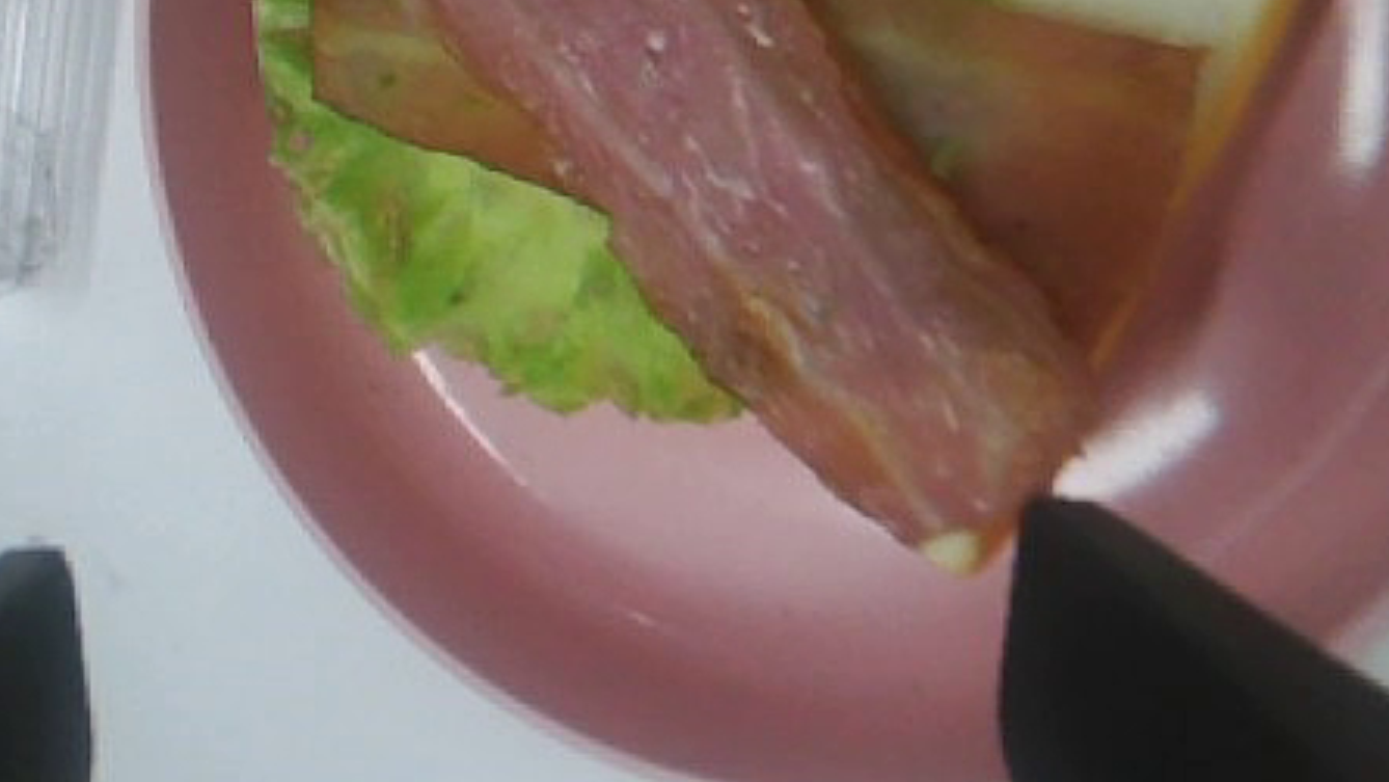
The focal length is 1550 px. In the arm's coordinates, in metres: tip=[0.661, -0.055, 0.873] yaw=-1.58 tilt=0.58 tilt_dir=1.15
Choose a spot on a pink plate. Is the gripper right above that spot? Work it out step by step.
Pink plate: at (764, 708)
Where the gripper would land: (878, 381)
Offset right in the image ≈ -0.020 m
Offset up in the image ≈ -0.054 m
Image right, in the arm's axes = (cos(yaw), sin(yaw)) = (cos(-1.58), sin(-1.58)) = (-0.009, -1.000)
Image up, in the arm's axes = (-sin(yaw), cos(yaw)) = (1.000, -0.009)
Move = offset right × image right + offset up × image up = -0.020 × (-0.009, -1.000) + (-0.054) × (1.000, -0.009) = (-0.054, 0.020) m
Target = tip + move = (0.661, -0.055) + (-0.054, 0.020) = (0.607, -0.035) m
Distance to move = √((-0.054)² + 0.020²) = 0.058 m
Lined up (within 0.02 m)? 0.058 ≥ 0.02, so no
